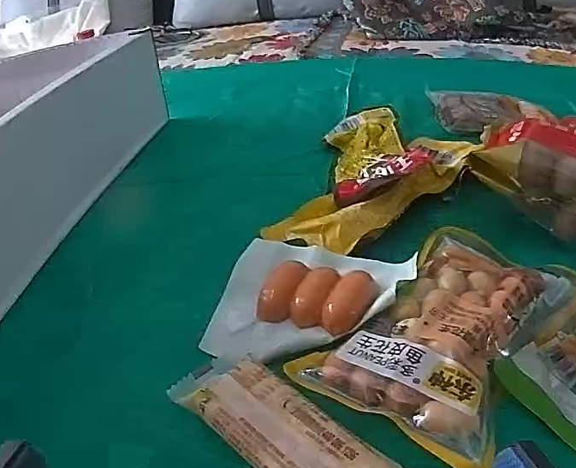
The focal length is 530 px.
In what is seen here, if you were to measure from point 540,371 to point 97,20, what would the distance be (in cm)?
140.6

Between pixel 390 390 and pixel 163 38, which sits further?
pixel 163 38

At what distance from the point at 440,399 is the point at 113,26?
56.01 inches

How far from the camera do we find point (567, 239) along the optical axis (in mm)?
275

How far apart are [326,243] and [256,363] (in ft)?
0.29

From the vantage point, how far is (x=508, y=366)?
0.20m

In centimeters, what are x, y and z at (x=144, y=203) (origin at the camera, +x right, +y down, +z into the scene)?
(-10.5, -2.4, 37.9)

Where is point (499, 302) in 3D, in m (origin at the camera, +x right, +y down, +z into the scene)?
(0.092, 0.028, 0.216)

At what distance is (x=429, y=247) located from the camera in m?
0.28

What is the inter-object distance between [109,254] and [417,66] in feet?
1.46

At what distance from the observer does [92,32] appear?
1.13 m

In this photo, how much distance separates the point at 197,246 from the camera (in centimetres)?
32.3

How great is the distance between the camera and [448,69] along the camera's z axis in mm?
592

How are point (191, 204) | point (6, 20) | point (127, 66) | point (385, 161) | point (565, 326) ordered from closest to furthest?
point (565, 326), point (385, 161), point (191, 204), point (127, 66), point (6, 20)

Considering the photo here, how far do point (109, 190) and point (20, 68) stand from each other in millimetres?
216

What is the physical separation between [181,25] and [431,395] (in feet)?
4.55

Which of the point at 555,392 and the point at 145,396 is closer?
the point at 555,392

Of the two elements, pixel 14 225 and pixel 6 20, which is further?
pixel 6 20

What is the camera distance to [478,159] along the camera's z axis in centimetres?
28.3

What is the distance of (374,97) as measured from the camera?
52.0 cm

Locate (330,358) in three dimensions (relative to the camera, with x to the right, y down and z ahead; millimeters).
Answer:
(18, 51, 211)

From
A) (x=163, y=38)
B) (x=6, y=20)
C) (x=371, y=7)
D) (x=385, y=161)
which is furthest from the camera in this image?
(x=6, y=20)

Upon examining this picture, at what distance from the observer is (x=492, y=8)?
0.97m
